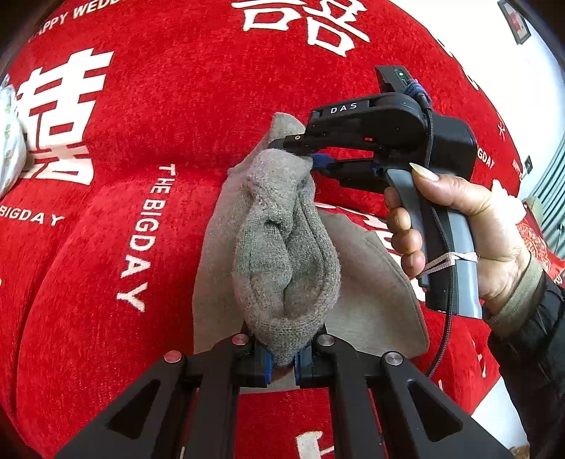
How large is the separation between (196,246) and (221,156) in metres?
0.16

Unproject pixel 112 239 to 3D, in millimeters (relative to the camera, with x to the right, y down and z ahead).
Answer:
(-217, -3, 213)

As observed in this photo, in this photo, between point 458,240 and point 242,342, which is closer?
point 242,342

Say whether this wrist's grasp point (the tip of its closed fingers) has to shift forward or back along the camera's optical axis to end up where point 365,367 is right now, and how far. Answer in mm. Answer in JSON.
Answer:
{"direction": "back", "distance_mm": 63}

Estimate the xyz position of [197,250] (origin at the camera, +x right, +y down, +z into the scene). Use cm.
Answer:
(-10.5, 1.1, 24.9)

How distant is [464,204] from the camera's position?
0.10m

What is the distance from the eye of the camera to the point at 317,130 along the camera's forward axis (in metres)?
0.15

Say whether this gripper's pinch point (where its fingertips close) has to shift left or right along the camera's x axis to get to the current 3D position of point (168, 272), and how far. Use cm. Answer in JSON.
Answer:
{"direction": "left", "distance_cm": 12.5}

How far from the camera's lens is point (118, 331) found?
14.4cm

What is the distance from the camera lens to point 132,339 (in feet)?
0.48

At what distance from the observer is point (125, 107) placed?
23.7 centimetres

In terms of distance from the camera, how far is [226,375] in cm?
6.0

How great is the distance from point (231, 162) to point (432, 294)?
333 mm

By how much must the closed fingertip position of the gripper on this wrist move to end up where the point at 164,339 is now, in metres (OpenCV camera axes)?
(-0.107, 0.052, 0.028)

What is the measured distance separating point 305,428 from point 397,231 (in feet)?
0.60

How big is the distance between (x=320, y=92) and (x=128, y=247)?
361 millimetres

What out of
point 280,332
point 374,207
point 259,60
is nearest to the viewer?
point 280,332

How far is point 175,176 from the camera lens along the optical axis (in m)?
0.36

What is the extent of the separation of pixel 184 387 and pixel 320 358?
0.172ft

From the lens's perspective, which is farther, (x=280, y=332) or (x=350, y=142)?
(x=350, y=142)

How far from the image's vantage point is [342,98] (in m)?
0.30

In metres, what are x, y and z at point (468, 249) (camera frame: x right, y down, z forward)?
(0.117, 0.005, 0.102)

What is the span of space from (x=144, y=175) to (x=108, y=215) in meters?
0.12

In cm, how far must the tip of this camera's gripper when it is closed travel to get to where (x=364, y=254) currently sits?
23.4

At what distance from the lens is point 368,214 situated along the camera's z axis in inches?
19.54

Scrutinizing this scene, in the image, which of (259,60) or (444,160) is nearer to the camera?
(444,160)

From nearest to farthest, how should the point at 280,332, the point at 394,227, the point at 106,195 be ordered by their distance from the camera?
1. the point at 280,332
2. the point at 394,227
3. the point at 106,195
